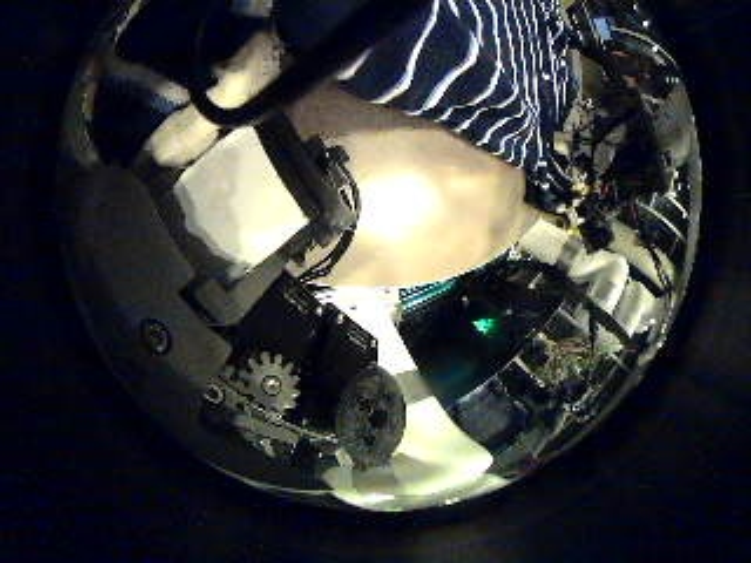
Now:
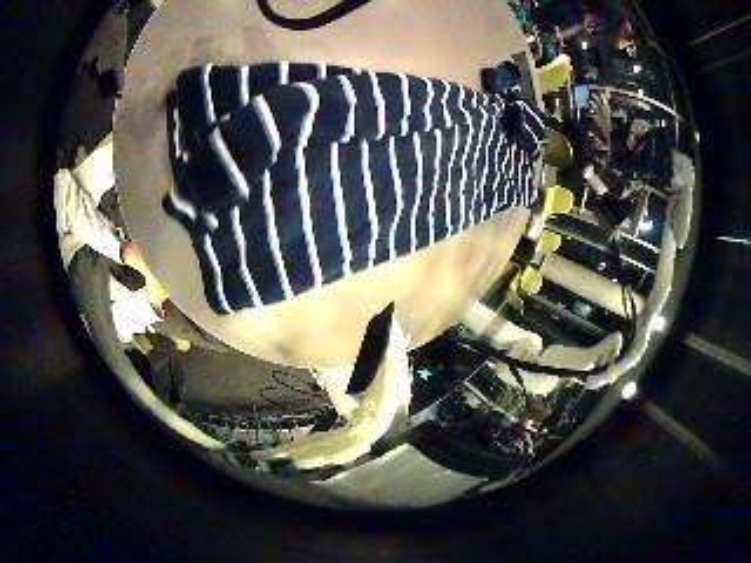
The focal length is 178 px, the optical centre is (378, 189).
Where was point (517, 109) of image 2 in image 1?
moved
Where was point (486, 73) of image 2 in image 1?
out of view
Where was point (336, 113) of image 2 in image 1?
moved
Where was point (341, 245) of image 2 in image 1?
moved
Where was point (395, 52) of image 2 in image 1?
out of view
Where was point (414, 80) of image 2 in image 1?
out of view
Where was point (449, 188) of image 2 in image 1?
out of view
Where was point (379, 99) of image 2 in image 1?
out of view
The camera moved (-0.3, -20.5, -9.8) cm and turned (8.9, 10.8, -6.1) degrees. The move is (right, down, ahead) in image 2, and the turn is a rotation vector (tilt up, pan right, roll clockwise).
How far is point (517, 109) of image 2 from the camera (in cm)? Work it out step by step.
Match in image 1: it moved, so can't triangulate
Depth ≈ 20.5 cm
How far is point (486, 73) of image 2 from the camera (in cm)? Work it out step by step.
Match in image 1: out of view, so can't triangulate
Depth ≈ 21.0 cm
